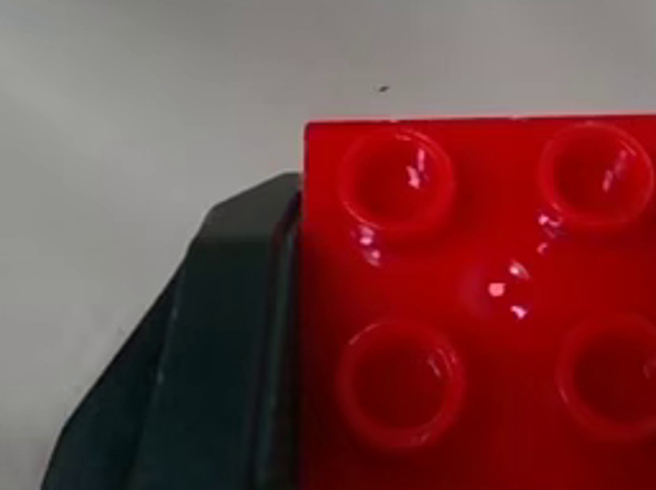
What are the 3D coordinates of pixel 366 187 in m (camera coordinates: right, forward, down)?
(0.003, 0.082, -0.005)

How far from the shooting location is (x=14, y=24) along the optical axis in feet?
0.460

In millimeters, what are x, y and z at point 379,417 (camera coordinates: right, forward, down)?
(4, 76, 12)

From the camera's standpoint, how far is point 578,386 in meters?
0.075

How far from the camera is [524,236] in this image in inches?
3.14

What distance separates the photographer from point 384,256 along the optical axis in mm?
81

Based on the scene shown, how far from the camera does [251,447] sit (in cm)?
6.3

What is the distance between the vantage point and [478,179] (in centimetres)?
8.2

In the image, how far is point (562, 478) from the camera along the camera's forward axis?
0.245 feet

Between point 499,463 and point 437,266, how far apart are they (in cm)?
1.5

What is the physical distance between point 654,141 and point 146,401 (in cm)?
4.5

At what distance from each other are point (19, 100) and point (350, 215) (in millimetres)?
73

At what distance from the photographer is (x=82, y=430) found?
67 mm

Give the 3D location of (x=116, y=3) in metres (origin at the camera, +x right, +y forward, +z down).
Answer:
(-0.030, 0.141, -0.034)

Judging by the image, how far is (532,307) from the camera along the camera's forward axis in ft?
0.256
